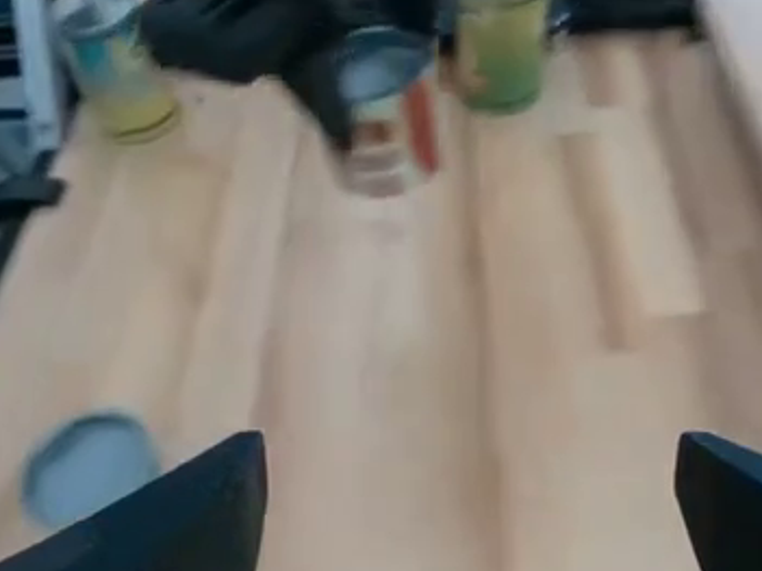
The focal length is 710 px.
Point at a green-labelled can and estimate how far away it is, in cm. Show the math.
Location: (500, 16)
Edges: (456, 45), (548, 45)
Size in pixels = 548 - 456 = 92 px
Real size ≈ 6.8 cm
Distance from the camera = focal length * real size / size in pixels = 710 * 6.8 / 92 = 52.5 cm
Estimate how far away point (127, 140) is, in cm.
57.0
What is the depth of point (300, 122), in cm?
56.8
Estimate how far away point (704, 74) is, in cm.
56.8
